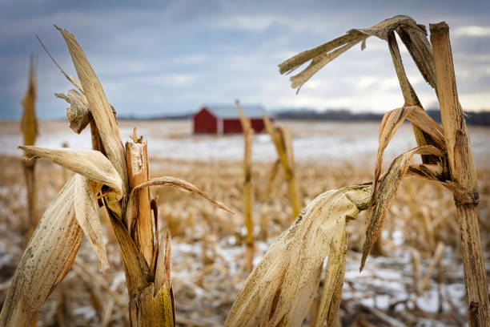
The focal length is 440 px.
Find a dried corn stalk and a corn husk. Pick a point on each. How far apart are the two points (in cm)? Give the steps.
Dried corn stalk: pixel (461, 178), depth ≈ 56.0 cm
Corn husk: pixel (99, 108), depth ≈ 55.4 cm
Gap across the image ≈ 46.4 cm
Depth gap = 56.0 - 55.4 = 0.6 cm
Total distance = √(gap across the image² + depth gap²) = √(46.4² + 0.6²) = 46.4 cm
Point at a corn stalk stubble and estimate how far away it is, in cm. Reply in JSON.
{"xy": [30, 139], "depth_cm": 120.3}
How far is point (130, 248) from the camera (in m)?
0.546
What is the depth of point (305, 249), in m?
0.528
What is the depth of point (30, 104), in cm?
127.0
